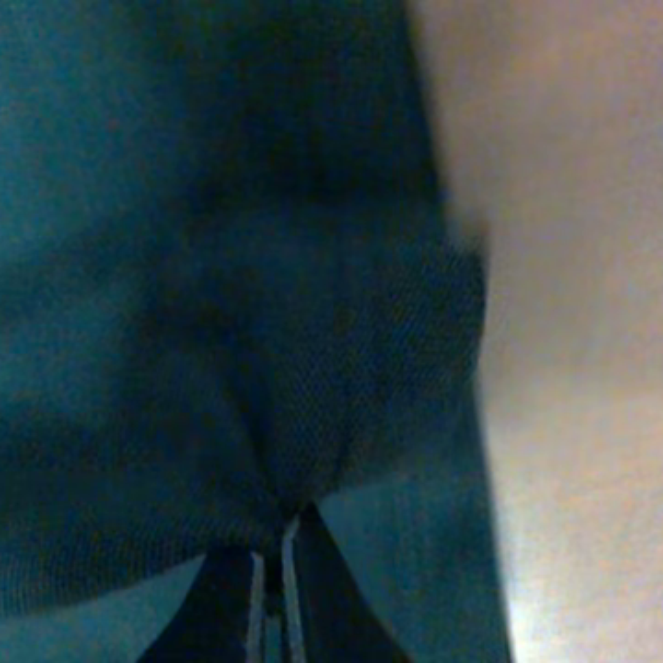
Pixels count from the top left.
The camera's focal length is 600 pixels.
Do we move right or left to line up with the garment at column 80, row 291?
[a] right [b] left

[b] left

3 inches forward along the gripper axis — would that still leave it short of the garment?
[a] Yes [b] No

[b] No

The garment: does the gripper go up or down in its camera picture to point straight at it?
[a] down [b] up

[b] up

